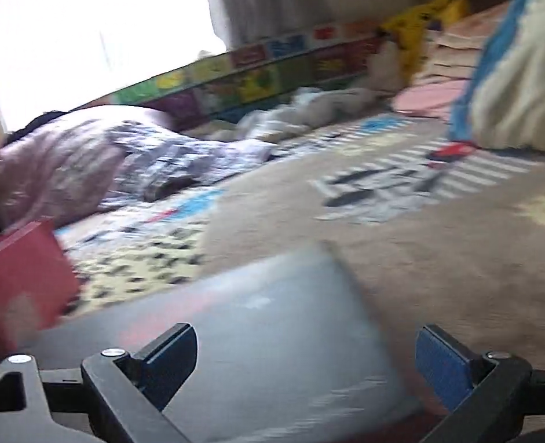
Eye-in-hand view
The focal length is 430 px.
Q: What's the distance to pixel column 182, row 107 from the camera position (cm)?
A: Roughly 177 centimetres
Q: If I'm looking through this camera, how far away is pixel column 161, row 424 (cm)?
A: Roughly 6 centimetres
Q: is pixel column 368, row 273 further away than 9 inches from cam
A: Yes
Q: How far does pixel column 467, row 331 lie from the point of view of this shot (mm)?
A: Roughly 209 millimetres
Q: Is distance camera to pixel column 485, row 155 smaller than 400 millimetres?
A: No
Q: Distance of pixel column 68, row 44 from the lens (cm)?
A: Roughly 171 centimetres
